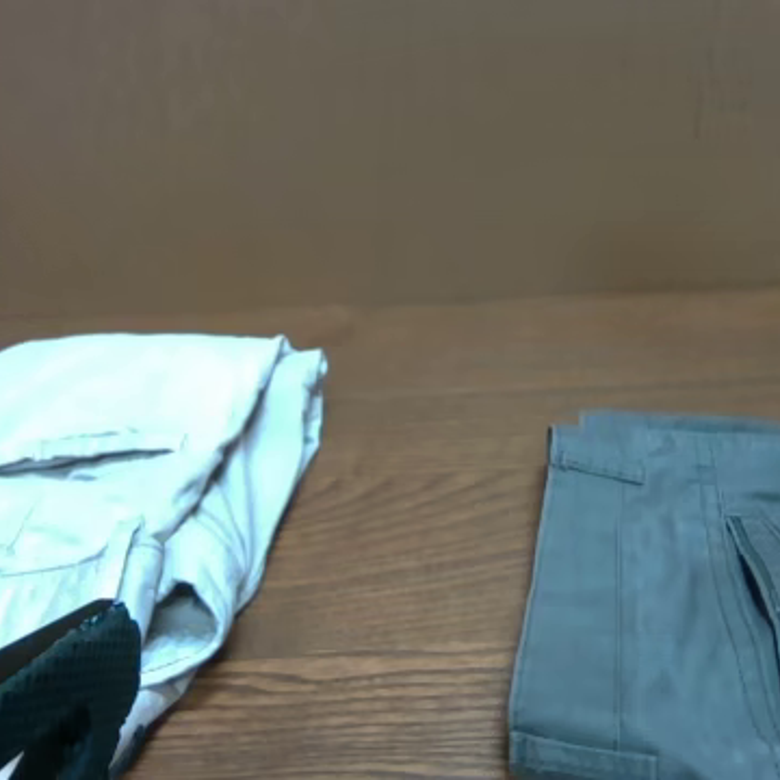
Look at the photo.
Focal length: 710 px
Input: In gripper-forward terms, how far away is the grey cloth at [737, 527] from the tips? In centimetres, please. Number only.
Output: 20.7
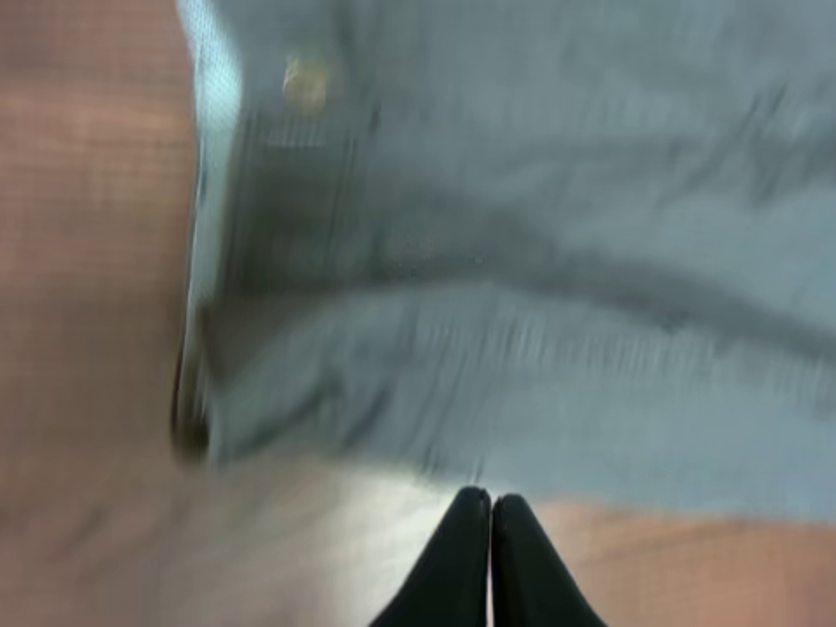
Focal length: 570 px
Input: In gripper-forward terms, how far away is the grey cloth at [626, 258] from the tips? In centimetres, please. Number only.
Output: 16.3
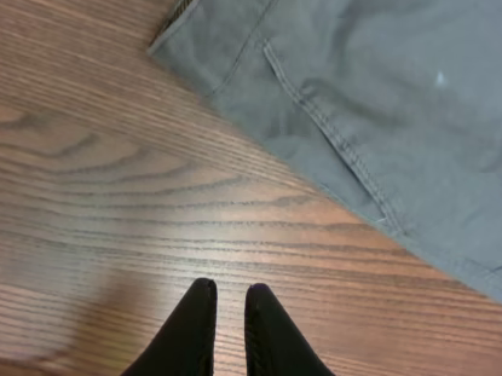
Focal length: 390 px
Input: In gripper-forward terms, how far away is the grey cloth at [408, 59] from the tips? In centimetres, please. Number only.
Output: 16.9
